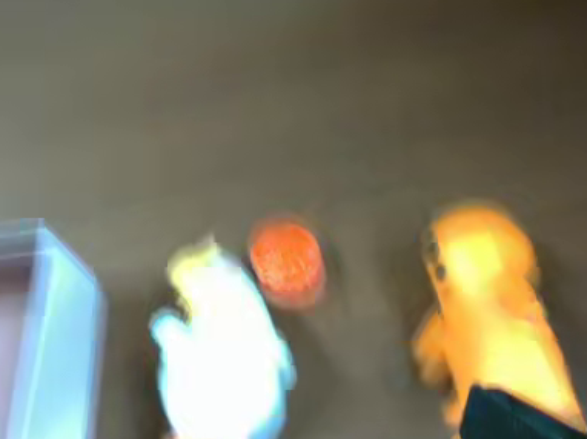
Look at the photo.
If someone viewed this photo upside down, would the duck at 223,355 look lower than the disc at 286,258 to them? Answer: No.
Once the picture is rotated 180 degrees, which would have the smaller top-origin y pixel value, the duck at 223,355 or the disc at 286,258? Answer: The duck.
